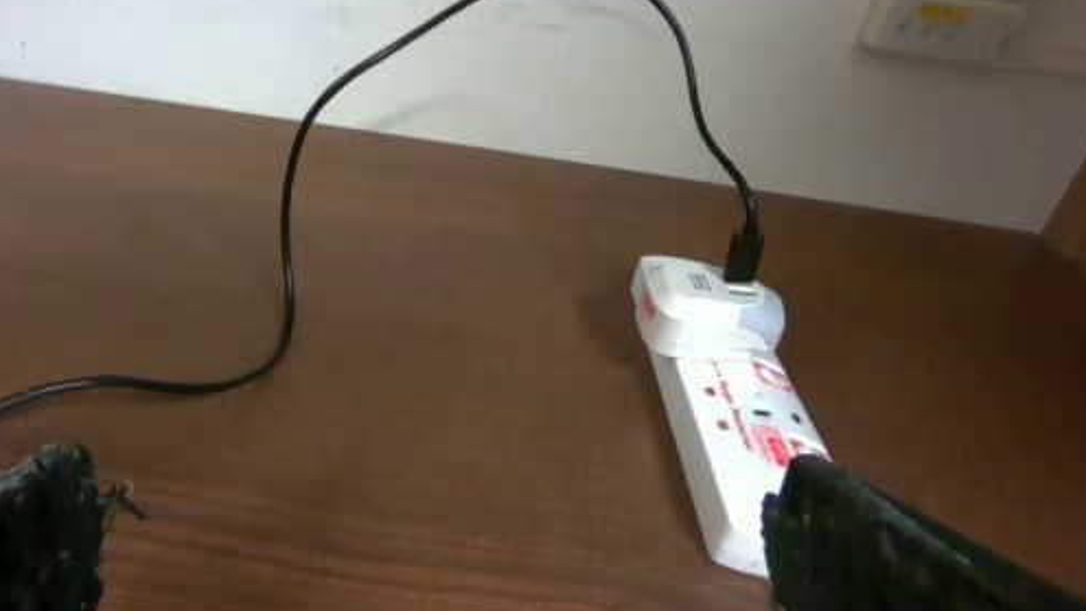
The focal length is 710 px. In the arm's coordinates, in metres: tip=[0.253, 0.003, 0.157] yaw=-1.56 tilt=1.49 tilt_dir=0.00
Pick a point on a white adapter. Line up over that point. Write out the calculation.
White adapter: at (708, 323)
Spot straight below the gripper: below the image
Gap right in the image ≈ 0.149 m
Gap up in the image ≈ 0.222 m
Image right, in the arm's axes = (cos(yaw), sin(yaw)) = (cos(-1.56), sin(-1.56)) = (0.011, -1.000)
Image up, in the arm's axes = (-sin(yaw), cos(yaw)) = (1.000, 0.011)
Move = gap right × image right + gap up × image up = 0.149 × (0.011, -1.000) + 0.222 × (1.000, 0.011) = (0.224, -0.147) m
New position = tip + move = (0.253, 0.003) + (0.224, -0.147) = (0.477, -0.144) m
Length of the move = √(0.224² + (-0.147)²) = 0.268 m
Lined up before the move (within 0.02 m)? 0.268 ≥ 0.02, so no
